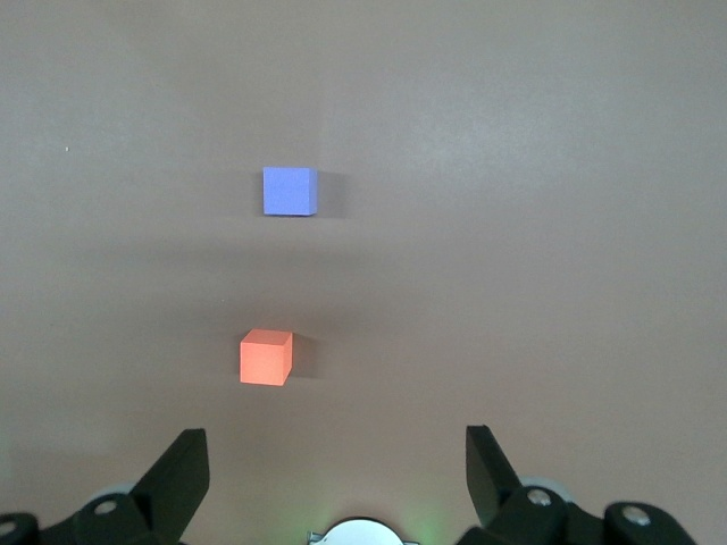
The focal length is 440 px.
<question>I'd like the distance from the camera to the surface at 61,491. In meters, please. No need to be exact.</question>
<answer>0.75 meters.</answer>
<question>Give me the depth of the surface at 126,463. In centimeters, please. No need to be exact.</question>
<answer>73 centimeters.</answer>
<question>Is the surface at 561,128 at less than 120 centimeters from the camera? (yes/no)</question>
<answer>Yes.</answer>
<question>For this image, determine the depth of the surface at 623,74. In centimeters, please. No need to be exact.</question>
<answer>56 centimeters.</answer>
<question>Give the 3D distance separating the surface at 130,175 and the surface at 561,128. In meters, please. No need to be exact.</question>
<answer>0.61 meters.</answer>
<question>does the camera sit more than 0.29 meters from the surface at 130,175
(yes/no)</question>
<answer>Yes.</answer>
